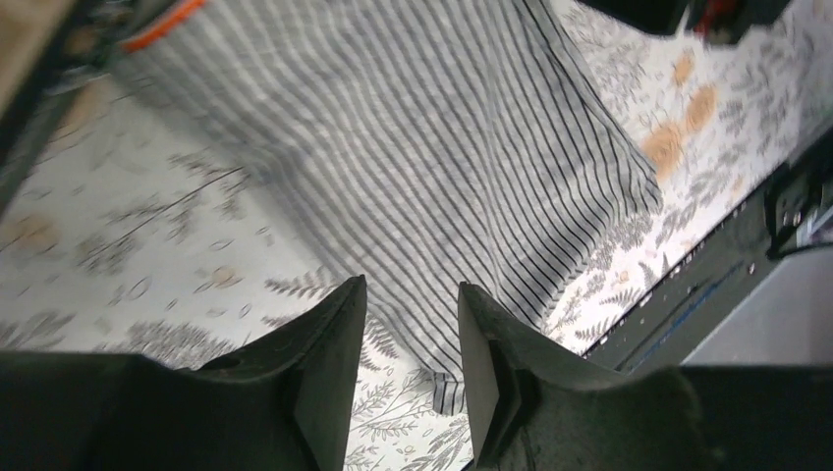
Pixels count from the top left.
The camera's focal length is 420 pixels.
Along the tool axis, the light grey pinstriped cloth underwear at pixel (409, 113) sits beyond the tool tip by 89 millimetres.
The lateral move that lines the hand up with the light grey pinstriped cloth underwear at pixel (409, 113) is 2 millimetres to the left.
